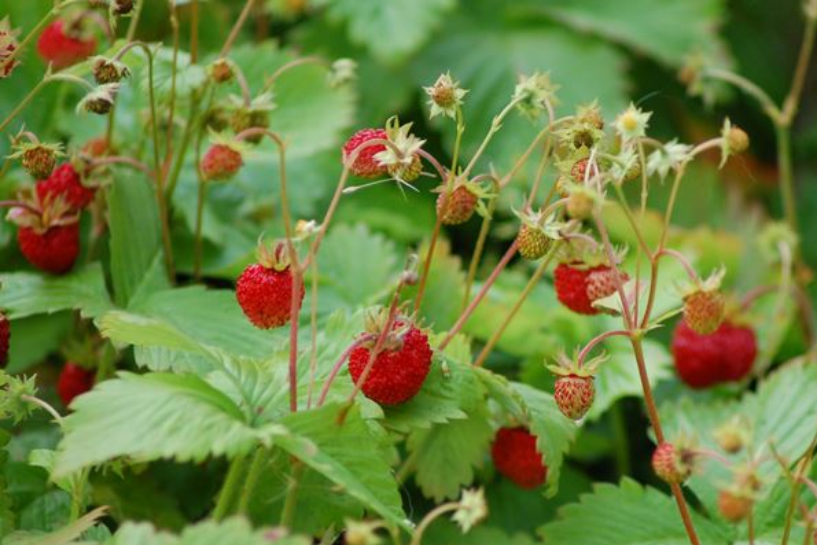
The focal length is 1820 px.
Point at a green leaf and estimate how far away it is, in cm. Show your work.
Pixel: (155, 422)
Edge pixels: (65, 427), (279, 427)
Size in the image = 279 − 65 = 214 px
Physical size ≈ 3.4 cm
Depth = focal length × physical size / size in the image = 1820 × 3.4 / 214 = 28.9 cm
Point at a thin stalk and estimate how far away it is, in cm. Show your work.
Pixel: (514, 309)
Edge pixels: (475, 365), (556, 246)
Size in the image = √((556 − 475)² + (365 − 246)²) = 144 px
Physical size ≈ 2.8 cm
Depth = focal length × physical size / size in the image = 1820 × 2.8 / 144 = 35.4 cm
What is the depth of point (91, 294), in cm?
37.2
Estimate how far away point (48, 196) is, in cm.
36.9
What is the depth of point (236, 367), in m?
0.320
